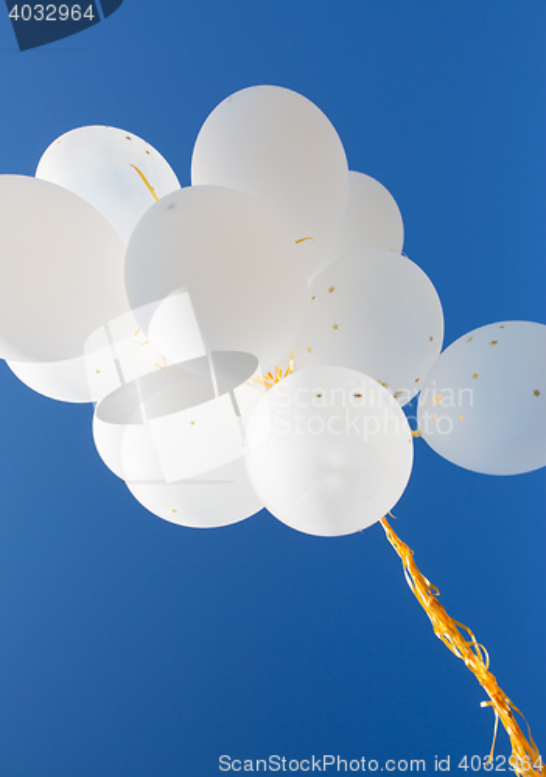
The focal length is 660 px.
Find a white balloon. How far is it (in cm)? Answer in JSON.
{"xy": [217, 274], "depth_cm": 91.6}
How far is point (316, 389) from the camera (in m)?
0.945
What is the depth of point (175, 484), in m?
1.090
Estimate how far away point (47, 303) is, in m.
0.955
